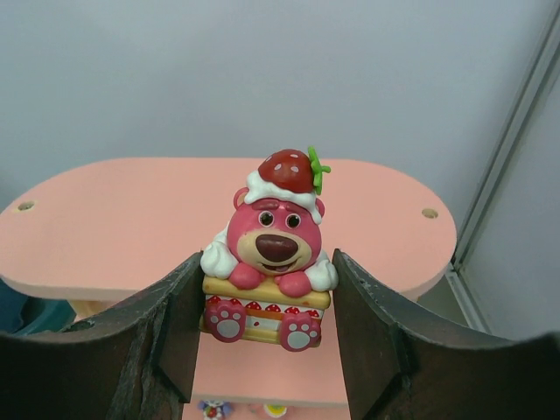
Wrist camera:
Check whether the spot at [261, 19] lies at a greater depth than the spot at [242, 165]. Write 1 for yes and 0 for no.
1
Report the depth value at the spot at [22, 183]. Measure in mm. Number only.
659
The spot at [521, 176] is how far from the camera, in mm? Number only.
562
Along the viewing direction, how far away is the spot at [558, 229], in mm? Number only.
487
I need to know which is nearer the camera, the spot at [263, 379] or the spot at [467, 27].
spot at [263, 379]
Between the spot at [261, 19] and the spot at [467, 27], what's the distance, in mm? Number only.
300
Could you tell me how far apart the spot at [263, 379] and the spot at [558, 229] really are, in mm? Number only.
463
